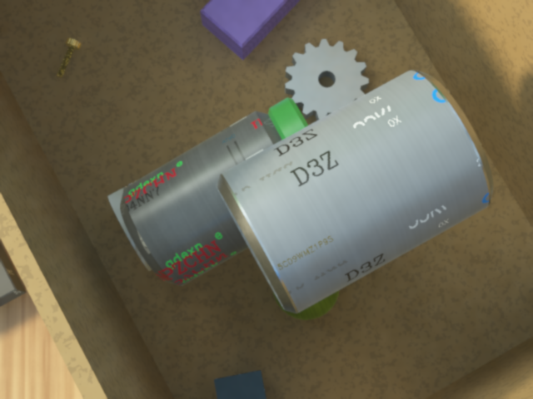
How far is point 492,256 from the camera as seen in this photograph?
586 millimetres

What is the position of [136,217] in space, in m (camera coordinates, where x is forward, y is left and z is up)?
(0.480, 0.066, -0.009)

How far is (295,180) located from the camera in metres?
0.409

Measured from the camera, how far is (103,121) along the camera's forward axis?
1.967 ft

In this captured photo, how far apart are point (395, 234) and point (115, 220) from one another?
23.0 cm

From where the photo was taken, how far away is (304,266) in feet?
1.339

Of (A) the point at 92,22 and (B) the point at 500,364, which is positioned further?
(A) the point at 92,22

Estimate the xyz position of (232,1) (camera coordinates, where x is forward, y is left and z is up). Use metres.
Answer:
(0.584, 0.021, 0.123)

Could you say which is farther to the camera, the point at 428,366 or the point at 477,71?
the point at 428,366

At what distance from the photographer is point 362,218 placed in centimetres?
40.7

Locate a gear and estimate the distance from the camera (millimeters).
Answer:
(319, 68), 593 millimeters

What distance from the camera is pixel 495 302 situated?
581mm

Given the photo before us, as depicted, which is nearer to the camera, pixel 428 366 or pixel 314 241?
pixel 314 241

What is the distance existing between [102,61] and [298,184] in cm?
24.5

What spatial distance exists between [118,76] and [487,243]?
25.6 centimetres

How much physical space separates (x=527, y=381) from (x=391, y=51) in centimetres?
25.1

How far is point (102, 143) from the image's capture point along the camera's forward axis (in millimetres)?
597

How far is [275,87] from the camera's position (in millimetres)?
603
